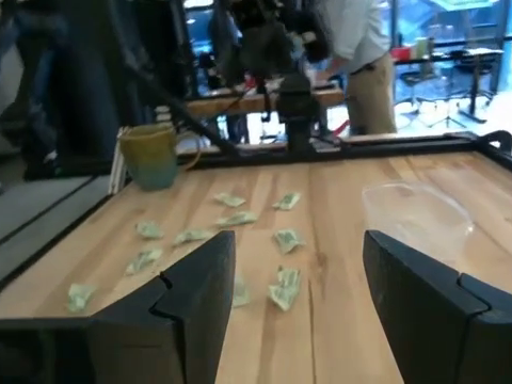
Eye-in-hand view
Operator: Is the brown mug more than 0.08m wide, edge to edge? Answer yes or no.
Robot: yes
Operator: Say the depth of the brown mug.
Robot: 0.618m
